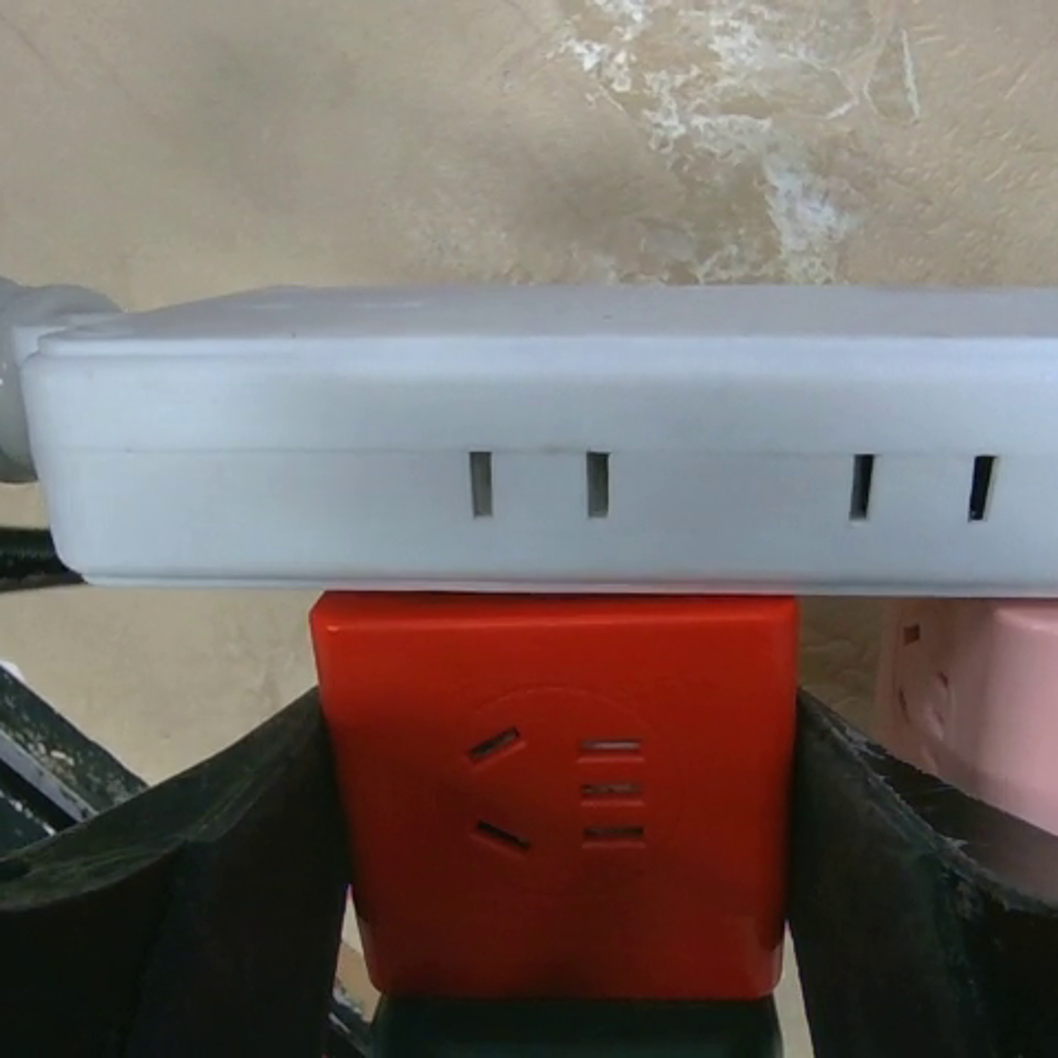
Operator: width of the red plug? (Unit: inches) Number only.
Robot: 2.2
